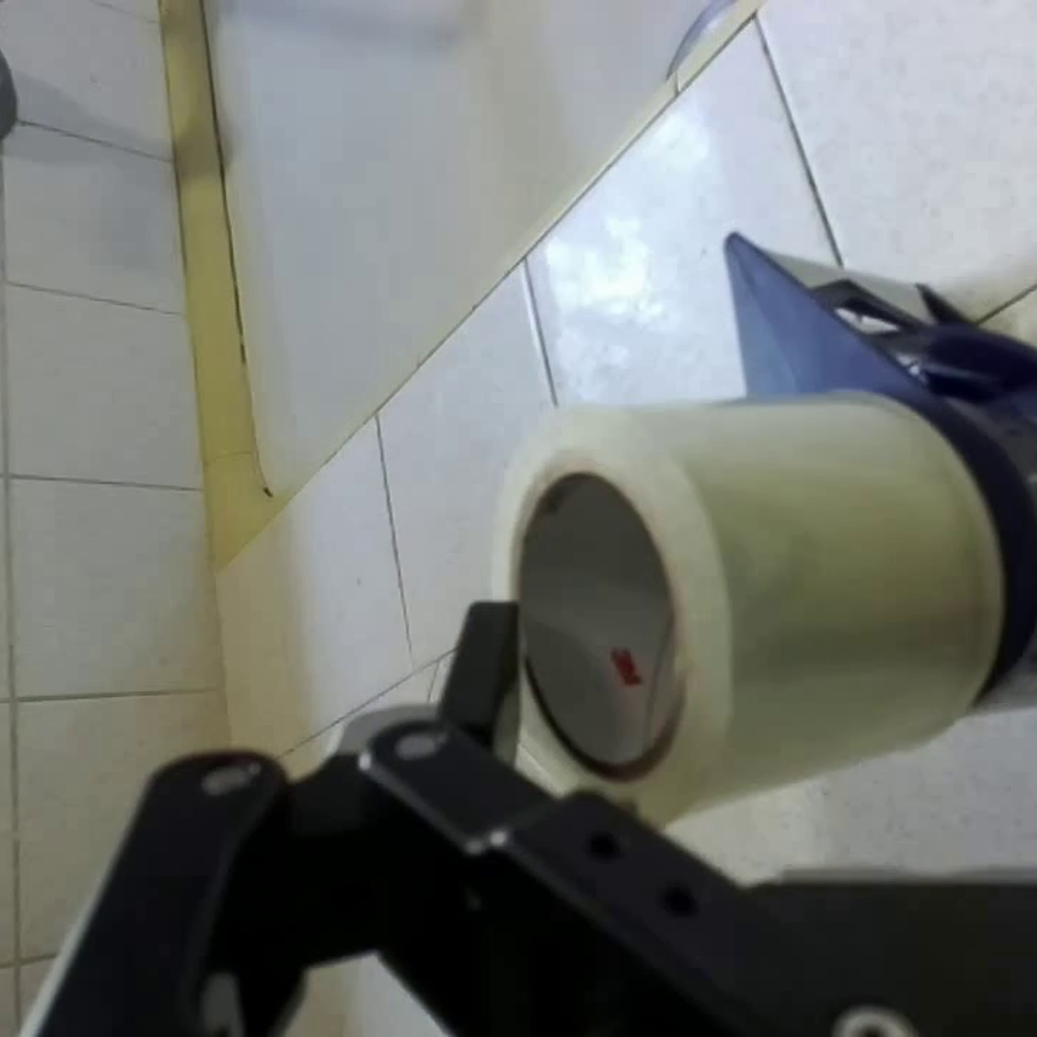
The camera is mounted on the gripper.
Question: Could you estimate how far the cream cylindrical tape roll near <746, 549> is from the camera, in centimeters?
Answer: 12.5 centimeters, roughly.

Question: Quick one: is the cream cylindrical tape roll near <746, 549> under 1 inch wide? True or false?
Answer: False

